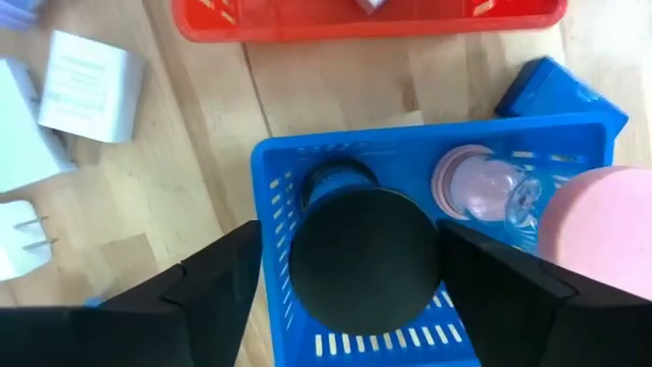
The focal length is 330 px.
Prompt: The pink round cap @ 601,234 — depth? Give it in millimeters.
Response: around 100mm

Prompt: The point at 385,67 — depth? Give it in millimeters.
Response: around 186mm

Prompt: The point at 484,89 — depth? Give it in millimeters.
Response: around 190mm

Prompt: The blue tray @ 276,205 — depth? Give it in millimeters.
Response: around 147mm

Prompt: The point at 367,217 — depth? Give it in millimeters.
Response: around 96mm

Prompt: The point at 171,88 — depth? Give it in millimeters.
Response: around 183mm

